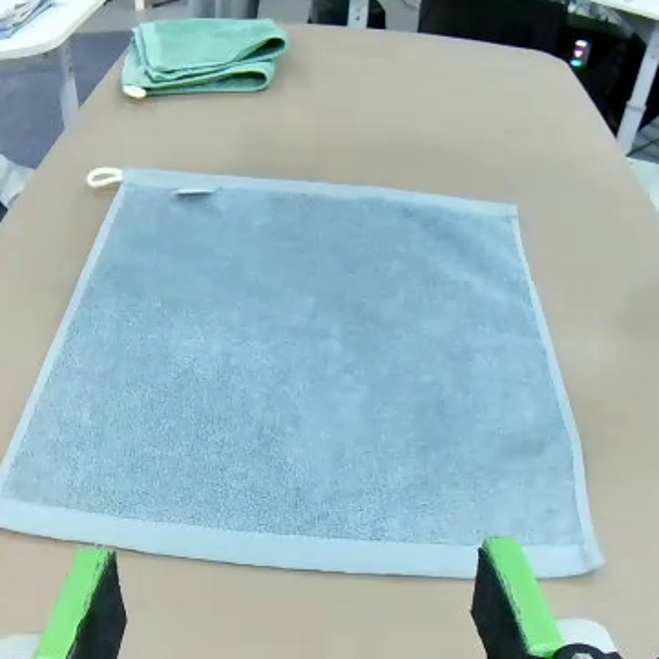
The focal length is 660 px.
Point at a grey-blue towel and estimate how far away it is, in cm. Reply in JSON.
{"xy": [302, 376], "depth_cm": 41.4}
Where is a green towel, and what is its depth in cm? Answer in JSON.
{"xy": [179, 53], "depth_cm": 69.9}
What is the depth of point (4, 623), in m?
0.303
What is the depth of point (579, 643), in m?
0.098
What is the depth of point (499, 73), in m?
0.753
